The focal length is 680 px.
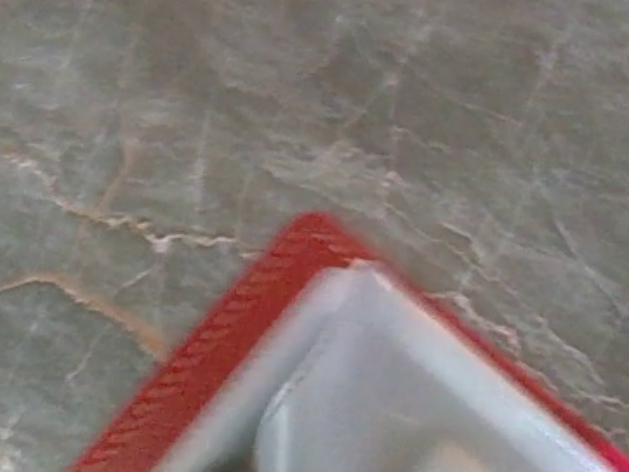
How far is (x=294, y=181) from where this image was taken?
0.375ft

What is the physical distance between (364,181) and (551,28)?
4.2 centimetres

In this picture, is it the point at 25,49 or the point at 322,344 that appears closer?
the point at 322,344

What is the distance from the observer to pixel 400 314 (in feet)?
0.337

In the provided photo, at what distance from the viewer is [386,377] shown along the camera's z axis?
100 millimetres

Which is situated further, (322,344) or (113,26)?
(113,26)

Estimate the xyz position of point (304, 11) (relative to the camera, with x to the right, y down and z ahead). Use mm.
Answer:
(-2, -39, 122)

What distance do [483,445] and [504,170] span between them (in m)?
0.045

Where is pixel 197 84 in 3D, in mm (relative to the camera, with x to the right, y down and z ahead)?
(-20, -26, 120)

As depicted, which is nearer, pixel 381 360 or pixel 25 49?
pixel 381 360

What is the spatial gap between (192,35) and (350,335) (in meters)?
0.060

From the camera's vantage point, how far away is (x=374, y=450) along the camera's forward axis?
0.320 ft

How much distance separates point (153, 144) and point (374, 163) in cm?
3.8

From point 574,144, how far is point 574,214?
1.2 cm

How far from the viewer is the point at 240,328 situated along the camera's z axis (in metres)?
0.106

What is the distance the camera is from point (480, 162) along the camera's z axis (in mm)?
114

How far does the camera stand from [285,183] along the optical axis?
114mm

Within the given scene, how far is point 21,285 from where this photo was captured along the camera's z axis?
11.2 cm

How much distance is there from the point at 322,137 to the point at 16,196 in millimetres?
53

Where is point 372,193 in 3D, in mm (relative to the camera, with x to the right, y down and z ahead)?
(10, -7, 113)

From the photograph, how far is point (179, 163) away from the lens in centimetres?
11.6
